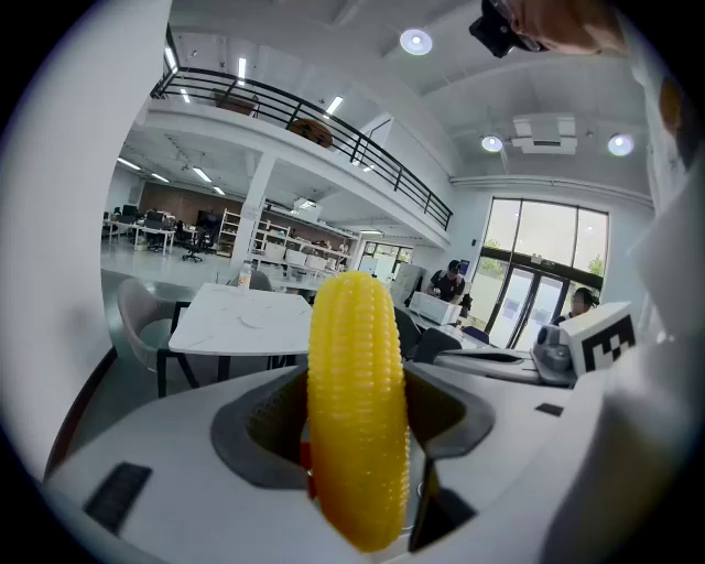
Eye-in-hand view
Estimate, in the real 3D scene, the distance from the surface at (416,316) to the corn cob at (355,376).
6.1 ft
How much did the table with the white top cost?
The photo can't show that.
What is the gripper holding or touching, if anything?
A yellow corn cob.
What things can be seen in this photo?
A yellow corn cob, a gripper, white tables, chairs, shelves, a balcony with a black railing, glass doors and a couple of people in the background.
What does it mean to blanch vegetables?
Boil them briefly, then cool them in ice water.
